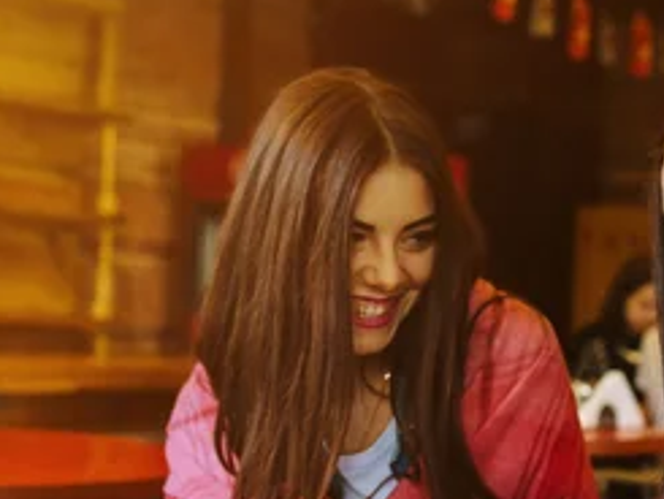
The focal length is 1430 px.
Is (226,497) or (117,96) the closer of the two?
(226,497)

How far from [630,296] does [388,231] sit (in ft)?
12.2

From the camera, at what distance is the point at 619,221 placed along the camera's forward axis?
8873mm

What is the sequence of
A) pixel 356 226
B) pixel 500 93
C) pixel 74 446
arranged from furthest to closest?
pixel 500 93 > pixel 74 446 > pixel 356 226

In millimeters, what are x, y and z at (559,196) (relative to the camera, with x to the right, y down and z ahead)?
(1438, -335, 9013)

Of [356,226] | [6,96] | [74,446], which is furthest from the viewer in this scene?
[6,96]

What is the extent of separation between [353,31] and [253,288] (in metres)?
6.25

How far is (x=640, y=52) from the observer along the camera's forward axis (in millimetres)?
7377

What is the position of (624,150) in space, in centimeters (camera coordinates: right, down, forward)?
(187, -63, 909)

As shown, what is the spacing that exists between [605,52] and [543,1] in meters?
1.10

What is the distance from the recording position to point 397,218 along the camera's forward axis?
1.74 m

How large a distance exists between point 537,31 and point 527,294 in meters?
2.98

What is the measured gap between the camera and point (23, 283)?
6116 millimetres

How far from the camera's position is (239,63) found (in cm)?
697

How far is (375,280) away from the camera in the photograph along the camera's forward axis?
1.73 m

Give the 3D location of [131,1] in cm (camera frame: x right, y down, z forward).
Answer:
(-89, -110, 656)

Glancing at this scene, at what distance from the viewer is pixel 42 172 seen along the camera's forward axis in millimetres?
6137

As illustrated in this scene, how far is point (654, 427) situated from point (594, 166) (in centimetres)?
476

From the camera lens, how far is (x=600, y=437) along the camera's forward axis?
406 cm

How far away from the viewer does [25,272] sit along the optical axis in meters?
6.13

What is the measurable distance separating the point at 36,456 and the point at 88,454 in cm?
15

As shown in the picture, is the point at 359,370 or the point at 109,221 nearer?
the point at 359,370

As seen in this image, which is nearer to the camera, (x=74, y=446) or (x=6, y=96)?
(x=74, y=446)
